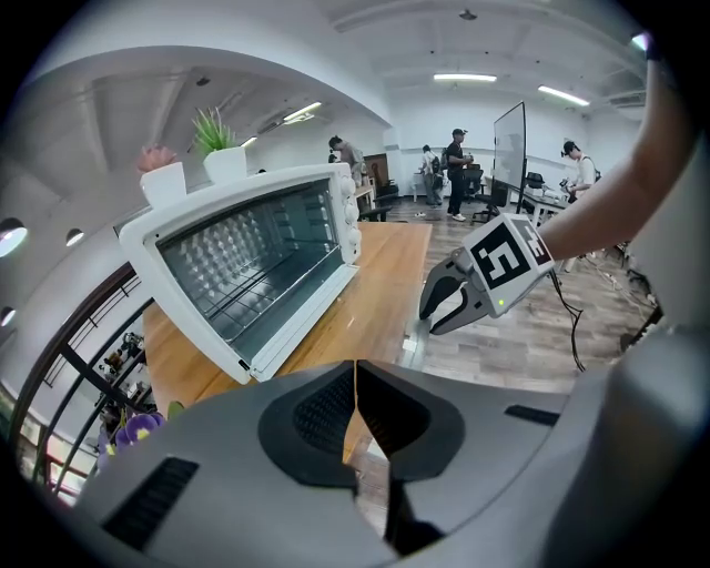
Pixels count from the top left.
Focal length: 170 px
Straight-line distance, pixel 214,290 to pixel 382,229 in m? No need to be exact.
about 0.65 m

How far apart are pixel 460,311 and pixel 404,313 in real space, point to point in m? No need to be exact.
about 0.12 m

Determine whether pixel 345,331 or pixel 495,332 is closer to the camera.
pixel 345,331

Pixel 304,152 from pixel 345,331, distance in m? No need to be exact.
about 5.96 m

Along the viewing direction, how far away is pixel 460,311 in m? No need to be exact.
about 0.21 m

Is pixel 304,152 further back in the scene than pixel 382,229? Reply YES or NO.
YES

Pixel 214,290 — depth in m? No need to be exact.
about 0.35 m

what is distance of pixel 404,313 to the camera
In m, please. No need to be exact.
about 0.31 m

